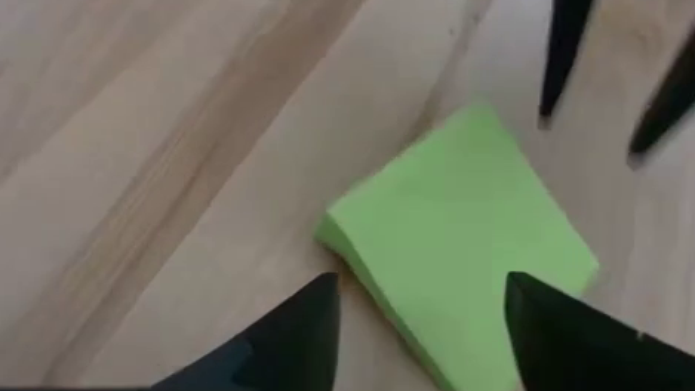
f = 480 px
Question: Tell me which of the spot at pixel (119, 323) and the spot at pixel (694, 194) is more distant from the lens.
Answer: the spot at pixel (694, 194)

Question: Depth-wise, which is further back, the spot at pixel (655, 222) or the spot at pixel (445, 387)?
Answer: the spot at pixel (655, 222)

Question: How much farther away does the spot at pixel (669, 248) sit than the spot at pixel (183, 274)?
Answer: 0.054 m

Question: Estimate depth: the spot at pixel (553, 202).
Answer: 0.167 m

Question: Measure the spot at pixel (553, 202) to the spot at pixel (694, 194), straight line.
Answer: 0.094 m

